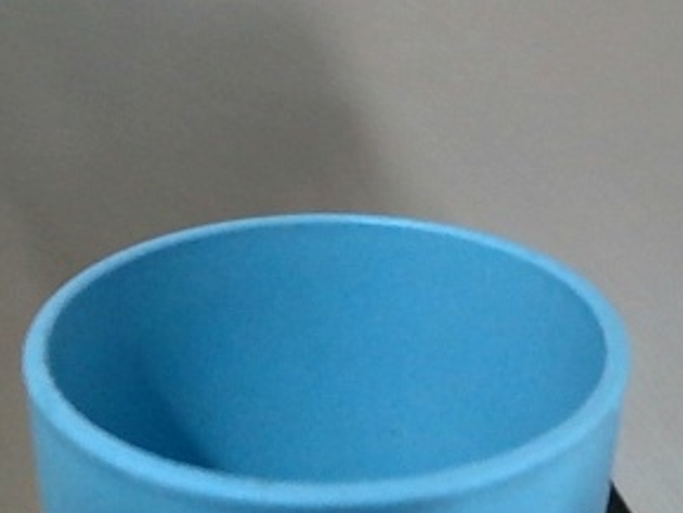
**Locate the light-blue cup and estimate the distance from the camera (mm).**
(x=329, y=495), 101 mm

